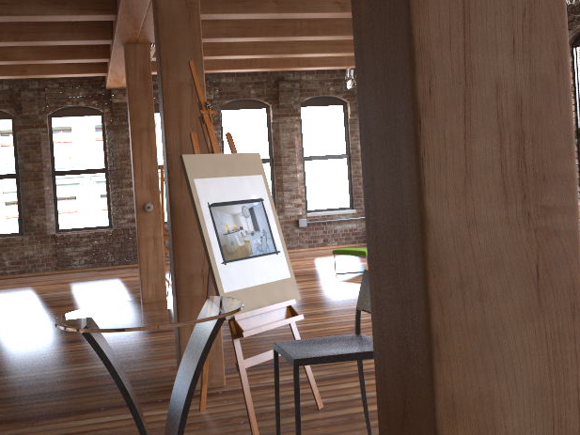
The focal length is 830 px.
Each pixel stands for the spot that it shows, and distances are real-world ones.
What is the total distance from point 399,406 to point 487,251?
34cm

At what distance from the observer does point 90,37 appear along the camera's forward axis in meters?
9.71

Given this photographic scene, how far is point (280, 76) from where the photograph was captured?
49.7ft

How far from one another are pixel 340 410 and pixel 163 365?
2.06 metres

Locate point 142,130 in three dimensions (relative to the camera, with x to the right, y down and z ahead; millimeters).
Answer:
(-1738, -1034, 9881)

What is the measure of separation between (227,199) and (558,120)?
11.8ft

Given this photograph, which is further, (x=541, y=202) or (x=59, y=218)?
(x=59, y=218)

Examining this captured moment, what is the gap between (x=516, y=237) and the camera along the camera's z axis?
137cm

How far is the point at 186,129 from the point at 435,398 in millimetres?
4464

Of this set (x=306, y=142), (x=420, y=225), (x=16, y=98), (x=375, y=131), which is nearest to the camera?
(x=420, y=225)

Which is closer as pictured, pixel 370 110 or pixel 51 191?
pixel 370 110

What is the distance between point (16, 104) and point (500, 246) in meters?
13.8

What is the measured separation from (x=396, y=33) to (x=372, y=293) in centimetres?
51

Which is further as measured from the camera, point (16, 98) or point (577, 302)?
point (16, 98)

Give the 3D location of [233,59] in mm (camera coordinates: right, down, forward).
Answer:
(-884, -2482, 13049)

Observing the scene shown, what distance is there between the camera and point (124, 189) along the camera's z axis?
47.9 ft

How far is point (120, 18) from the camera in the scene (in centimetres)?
831

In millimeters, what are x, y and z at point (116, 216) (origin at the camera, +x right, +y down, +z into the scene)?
(-3013, -21, 14623)

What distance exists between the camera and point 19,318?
31.3 ft

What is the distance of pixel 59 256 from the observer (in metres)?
14.4

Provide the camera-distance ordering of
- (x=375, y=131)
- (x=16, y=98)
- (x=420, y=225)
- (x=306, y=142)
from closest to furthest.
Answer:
(x=420, y=225) → (x=375, y=131) → (x=16, y=98) → (x=306, y=142)

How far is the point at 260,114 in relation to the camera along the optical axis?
603 inches

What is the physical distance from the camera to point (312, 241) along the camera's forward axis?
15.4 m
